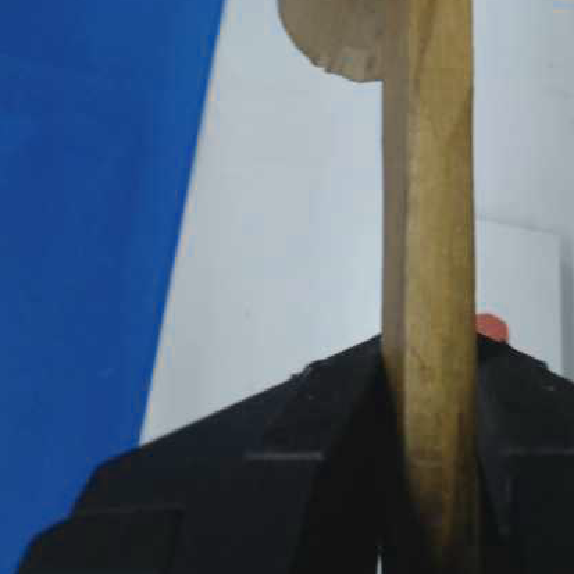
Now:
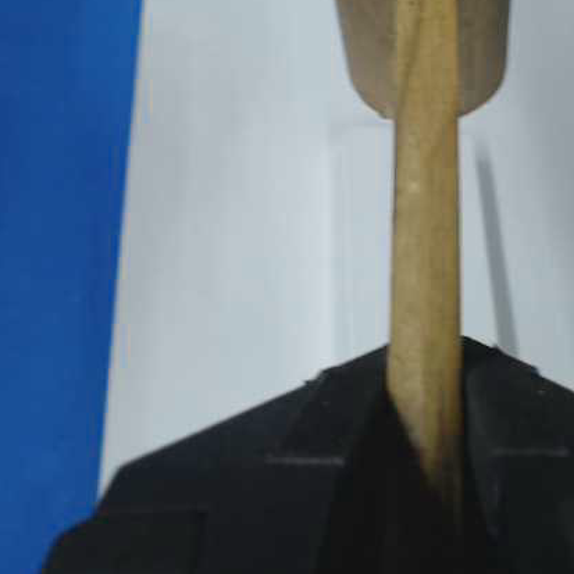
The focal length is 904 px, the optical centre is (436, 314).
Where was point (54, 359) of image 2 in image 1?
[59, 436]
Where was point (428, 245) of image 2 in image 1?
moved
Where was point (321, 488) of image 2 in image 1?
on the gripper
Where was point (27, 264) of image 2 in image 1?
[40, 321]
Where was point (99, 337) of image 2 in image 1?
[111, 414]
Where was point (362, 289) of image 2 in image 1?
hidden
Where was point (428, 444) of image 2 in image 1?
moved
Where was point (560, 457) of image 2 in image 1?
on the gripper
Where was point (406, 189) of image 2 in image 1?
moved
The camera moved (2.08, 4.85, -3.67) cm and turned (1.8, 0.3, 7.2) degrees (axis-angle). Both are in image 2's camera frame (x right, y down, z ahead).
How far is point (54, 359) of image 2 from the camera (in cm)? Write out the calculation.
In image 1: (59, 436)
Lens distortion: small
Without the rotation = (59, 436) rotated by (-1.8, -0.3, -7.2) degrees = (72, 512)
Shift in y = 512 - 359 = 153 px
Pixels from centre = 512 - 314 = 198 px
Depth = (focal length · move down - pixels from centre · move ahead) / shift = (904 · 4.85 - 198 · (-3.67)) / 153 = (4384.4 - (-726.66)) / 153 = 5111.06 / 153 = 33.4 cm
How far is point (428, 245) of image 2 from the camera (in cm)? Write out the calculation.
In image 1: it moved, so can't triangulate
Estimated depth ≈ 12.7 cm
